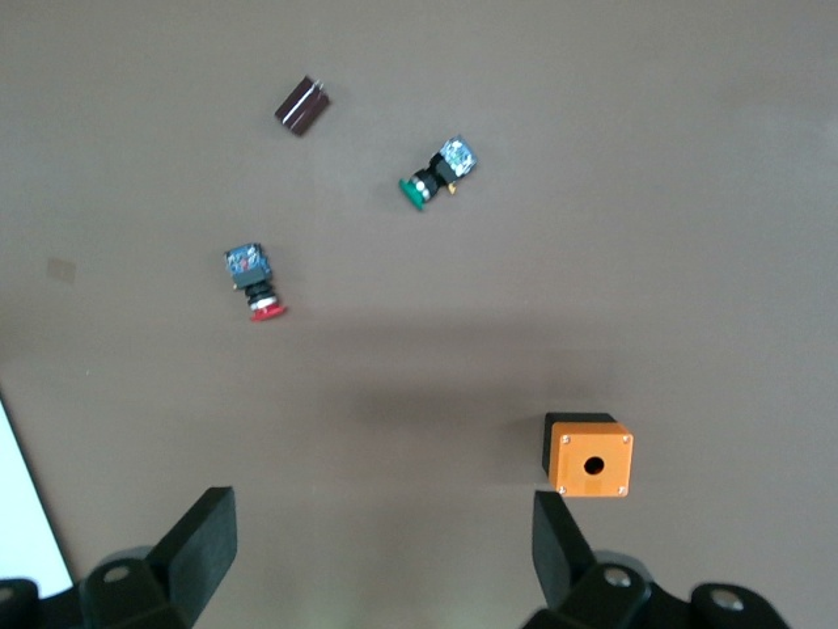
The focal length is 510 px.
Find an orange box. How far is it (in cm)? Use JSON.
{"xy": [585, 459], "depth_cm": 53.1}
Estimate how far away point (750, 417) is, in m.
0.588
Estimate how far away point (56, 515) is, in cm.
60.2
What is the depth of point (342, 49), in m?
0.510
